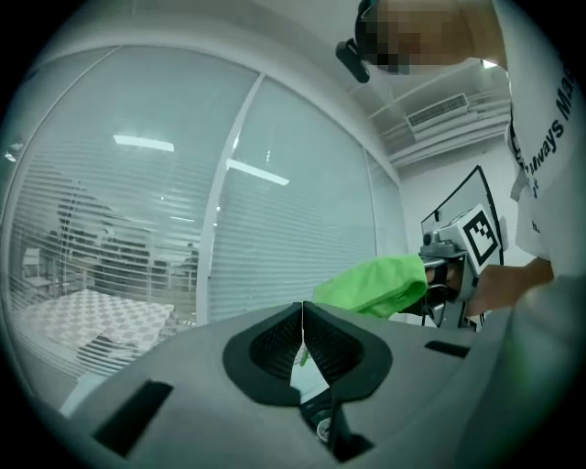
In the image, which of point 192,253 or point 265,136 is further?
point 265,136

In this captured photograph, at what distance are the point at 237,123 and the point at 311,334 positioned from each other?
2.356 feet

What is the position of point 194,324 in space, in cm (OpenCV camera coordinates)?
(-31.0, 27.3, 31.4)

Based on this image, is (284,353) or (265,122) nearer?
(284,353)

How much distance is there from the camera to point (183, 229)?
34.3 cm

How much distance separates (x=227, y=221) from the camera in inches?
17.08

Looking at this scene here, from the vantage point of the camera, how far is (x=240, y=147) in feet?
1.581

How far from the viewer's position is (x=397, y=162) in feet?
5.382

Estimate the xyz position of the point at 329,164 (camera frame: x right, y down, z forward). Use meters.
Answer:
(0.195, -0.432, 0.793)

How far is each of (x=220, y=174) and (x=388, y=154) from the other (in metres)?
2.331

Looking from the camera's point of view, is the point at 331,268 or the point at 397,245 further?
the point at 397,245

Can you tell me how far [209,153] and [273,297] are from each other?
1.905ft

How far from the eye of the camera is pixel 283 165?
1.949 feet

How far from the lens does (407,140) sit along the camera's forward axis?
4.965 ft

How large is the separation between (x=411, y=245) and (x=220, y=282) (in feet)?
7.118

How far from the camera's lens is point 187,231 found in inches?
13.72

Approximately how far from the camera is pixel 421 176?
161.4 cm
